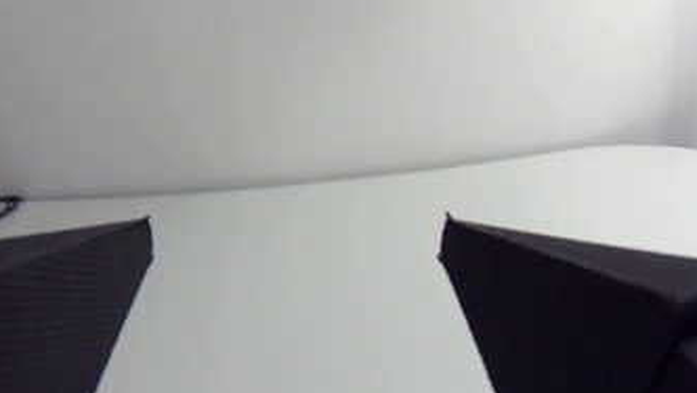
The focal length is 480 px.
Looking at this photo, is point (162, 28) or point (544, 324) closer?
point (544, 324)

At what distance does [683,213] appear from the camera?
65.5 cm

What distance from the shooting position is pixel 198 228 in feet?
2.278

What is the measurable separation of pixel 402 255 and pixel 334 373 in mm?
223

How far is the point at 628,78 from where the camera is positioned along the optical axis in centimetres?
93.4

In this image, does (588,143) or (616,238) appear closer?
(616,238)

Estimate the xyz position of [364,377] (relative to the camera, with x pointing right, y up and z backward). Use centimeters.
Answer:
(1.8, -17.2, -43.2)

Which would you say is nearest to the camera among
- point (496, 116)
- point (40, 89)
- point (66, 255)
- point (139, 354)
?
point (66, 255)

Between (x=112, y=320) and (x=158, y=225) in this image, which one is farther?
(x=158, y=225)

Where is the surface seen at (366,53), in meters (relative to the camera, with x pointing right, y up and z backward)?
(0.032, 0.236, -0.770)

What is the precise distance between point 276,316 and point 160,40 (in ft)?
1.531

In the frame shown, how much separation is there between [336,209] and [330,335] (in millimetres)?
290

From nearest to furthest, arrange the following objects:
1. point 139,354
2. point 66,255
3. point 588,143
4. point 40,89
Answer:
1. point 66,255
2. point 139,354
3. point 40,89
4. point 588,143

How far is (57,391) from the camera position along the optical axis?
0.067m

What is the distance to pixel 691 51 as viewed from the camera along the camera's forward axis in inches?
37.80

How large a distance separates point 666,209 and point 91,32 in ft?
3.257

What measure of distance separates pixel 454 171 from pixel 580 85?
34.6 cm

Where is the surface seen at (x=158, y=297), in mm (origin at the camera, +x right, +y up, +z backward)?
(-222, -128, -533)

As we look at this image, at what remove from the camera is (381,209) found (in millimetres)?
749

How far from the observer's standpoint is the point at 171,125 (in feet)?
2.453

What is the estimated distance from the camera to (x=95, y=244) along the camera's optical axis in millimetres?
80

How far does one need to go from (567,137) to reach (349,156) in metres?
0.489

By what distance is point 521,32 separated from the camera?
2.698 feet
